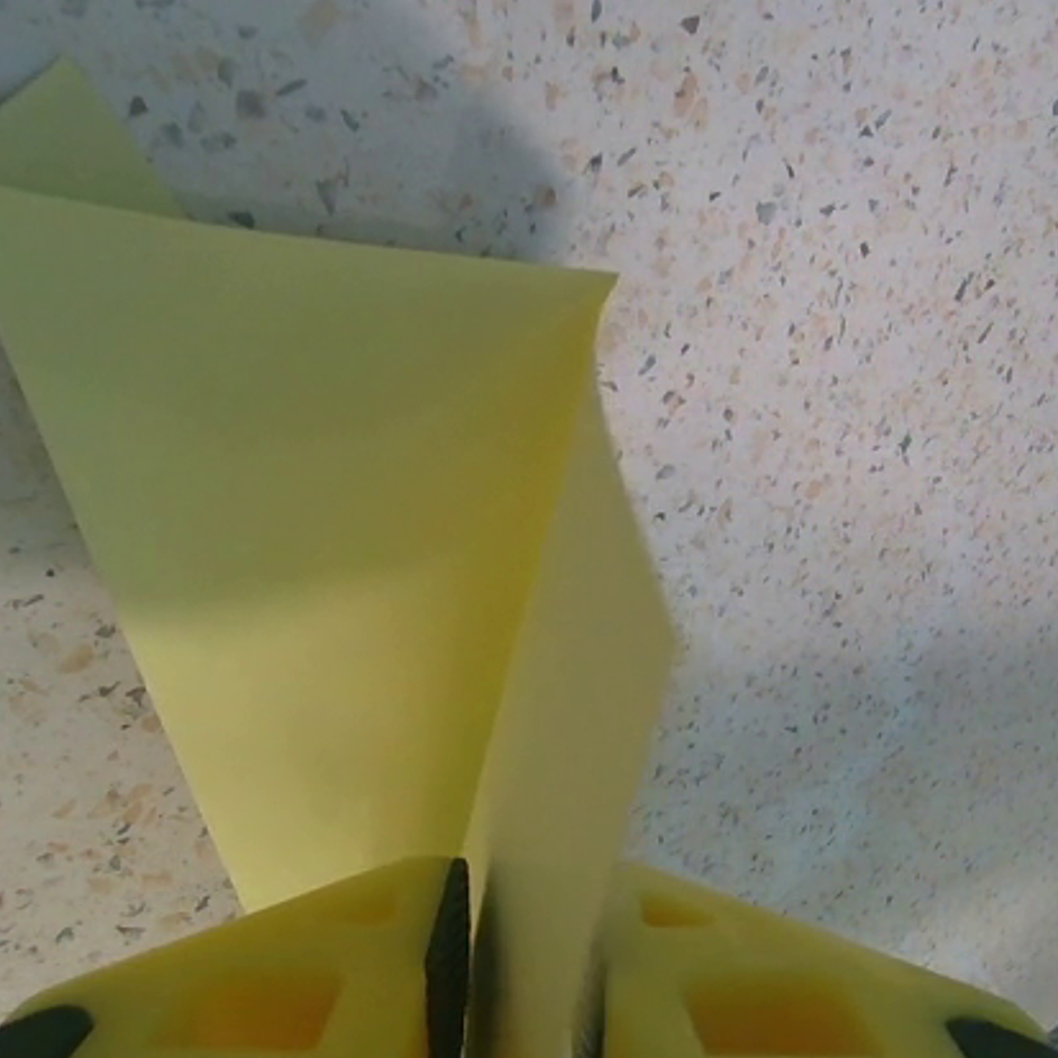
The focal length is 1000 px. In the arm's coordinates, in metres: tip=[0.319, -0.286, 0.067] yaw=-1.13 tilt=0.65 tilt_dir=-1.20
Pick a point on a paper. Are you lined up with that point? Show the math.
Paper: pixel (331, 454)
Spot straight below the gripper: (273, 635)
Error right in the image ≈ 0.010 m
Error up in the image ≈ 0.024 m
Image right, in the arm's axes = (cos(yaw), sin(yaw)) = (cos(-1.13), sin(-1.13)) = (0.427, -0.904)
Image up, in the arm's axes = (-sin(yaw), cos(yaw)) = (0.904, 0.427)
Move = error right × image right + error up × image up = 0.010 × (0.427, -0.904) + 0.024 × (0.904, 0.427) = (0.026, 0.001) m
Target = tip + move = (0.319, -0.286) + (0.026, 0.001) = (0.345, -0.285) m
Distance to move = √(0.026² + 0.001²) = 0.026 m
Lined up (within 0.02 m)? 0.026 ≥ 0.02, so no
